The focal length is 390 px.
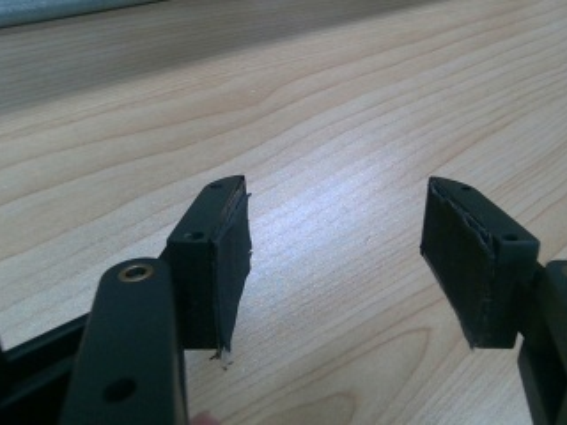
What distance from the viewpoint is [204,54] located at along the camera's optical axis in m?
0.187

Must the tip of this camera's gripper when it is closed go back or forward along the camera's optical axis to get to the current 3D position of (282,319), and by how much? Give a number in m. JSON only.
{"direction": "forward", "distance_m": 0.025}

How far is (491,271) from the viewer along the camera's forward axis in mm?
75

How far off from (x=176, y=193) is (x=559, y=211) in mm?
187

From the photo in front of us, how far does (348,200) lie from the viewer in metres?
0.165

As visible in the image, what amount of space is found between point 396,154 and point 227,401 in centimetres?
12.8

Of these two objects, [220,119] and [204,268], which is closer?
[204,268]

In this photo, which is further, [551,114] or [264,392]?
[551,114]

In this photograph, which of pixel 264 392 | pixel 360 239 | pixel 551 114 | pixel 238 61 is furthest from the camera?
pixel 551 114

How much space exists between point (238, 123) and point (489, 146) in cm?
13.4

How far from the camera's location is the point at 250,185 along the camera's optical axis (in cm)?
15.9

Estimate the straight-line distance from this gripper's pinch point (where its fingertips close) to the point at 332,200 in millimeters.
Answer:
53

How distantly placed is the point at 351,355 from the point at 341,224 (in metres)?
0.052

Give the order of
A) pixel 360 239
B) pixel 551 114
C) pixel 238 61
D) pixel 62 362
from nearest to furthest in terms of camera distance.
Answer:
pixel 62 362
pixel 360 239
pixel 238 61
pixel 551 114

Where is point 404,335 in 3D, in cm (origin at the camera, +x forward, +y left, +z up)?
(14.2, -4.6, -4.6)

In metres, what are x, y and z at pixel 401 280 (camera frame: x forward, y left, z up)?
(0.152, -0.048, -0.027)

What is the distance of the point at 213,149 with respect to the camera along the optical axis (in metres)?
0.163

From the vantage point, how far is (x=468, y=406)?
0.134 metres

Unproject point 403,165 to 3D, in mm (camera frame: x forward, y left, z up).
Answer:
(180, -57, 22)

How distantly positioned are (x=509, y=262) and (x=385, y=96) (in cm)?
14.6

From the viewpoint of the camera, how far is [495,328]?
0.079 meters

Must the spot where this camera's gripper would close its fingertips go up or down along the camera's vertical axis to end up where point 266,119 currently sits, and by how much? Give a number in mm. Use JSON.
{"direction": "up", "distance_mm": 44}

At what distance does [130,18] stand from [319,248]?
5.59 inches

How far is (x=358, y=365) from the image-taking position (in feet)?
0.438

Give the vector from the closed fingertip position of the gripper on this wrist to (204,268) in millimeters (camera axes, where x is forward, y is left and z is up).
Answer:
(-31, 34, -9)

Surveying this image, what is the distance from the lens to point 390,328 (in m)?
0.142

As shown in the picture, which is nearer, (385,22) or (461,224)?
(461,224)
